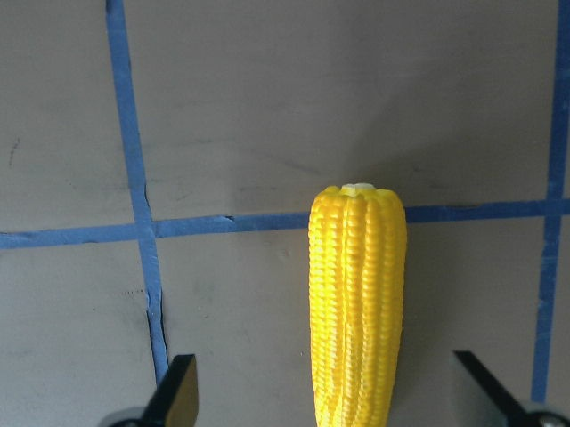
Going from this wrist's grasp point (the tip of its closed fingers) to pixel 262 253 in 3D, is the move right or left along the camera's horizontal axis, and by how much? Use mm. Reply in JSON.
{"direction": "left", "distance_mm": 28}

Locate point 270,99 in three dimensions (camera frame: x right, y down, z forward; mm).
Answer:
(-10, -63, 228)

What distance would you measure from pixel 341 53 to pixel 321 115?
3.4cm

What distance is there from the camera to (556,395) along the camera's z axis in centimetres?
26.5

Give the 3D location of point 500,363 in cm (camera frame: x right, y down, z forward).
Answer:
(13.4, 9.6, 26.1)

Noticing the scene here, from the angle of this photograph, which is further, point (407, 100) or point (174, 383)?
point (407, 100)

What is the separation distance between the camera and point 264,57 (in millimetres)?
223

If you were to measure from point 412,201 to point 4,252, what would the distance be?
24.6 centimetres

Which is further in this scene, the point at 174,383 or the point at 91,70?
the point at 91,70

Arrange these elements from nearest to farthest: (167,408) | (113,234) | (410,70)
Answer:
(167,408), (410,70), (113,234)

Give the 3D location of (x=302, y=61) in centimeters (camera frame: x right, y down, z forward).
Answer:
(0.7, -8.2, 22.4)

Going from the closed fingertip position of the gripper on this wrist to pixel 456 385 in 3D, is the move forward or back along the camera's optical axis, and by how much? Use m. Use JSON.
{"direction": "back", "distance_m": 0.022}

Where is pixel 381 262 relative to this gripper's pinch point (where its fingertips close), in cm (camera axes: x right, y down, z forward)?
(3.3, -3.4, 3.9)

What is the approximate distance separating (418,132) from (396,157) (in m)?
0.018

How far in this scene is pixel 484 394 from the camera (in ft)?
0.387

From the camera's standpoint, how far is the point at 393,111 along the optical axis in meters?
0.229

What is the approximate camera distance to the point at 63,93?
22.8 cm

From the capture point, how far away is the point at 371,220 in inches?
7.69

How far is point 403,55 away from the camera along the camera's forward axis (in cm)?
22.3

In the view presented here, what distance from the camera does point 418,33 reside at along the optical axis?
8.67 inches

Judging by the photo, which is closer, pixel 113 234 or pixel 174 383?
pixel 174 383

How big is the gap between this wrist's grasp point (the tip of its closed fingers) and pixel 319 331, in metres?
0.060

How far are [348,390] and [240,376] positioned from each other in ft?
0.264

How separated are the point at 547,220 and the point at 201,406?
244mm

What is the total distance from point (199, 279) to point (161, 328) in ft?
0.135

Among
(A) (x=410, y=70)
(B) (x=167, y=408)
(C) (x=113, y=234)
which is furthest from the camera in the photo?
(C) (x=113, y=234)

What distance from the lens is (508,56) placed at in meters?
0.222
